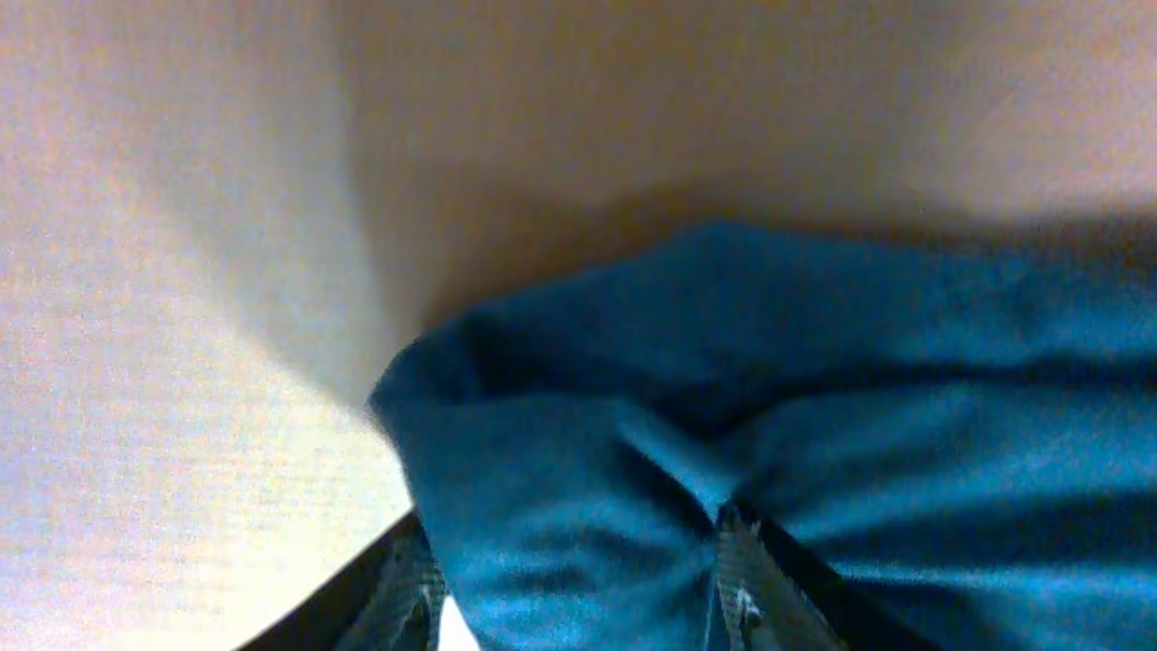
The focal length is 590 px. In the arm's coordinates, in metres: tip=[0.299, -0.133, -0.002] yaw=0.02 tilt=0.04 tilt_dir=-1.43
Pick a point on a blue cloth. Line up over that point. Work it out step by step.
Blue cloth: at (901, 391)
Spot straight below the gripper: (577, 517)
Gap right in the picture: about 0.051 m
Gap up in the picture: about 0.021 m
Picture right, in the arm's axes = (cos(yaw), sin(yaw)) = (cos(0.02), sin(0.02)) = (1.000, 0.020)
Picture up, in the arm's axes = (-sin(yaw), cos(yaw)) = (-0.020, 1.000)
Move = gap right * picture right + gap up * picture up = 0.051 * (1.000, 0.020) + 0.021 * (-0.020, 1.000) = (0.051, 0.022) m
Target = tip + move = (0.299, -0.133) + (0.051, 0.022) = (0.350, -0.111) m
Length of the move = sqrt(0.051^2 + 0.022^2) = 0.056 m
Already lined up (within 0.02 m)? 0.056 >= 0.02, so no
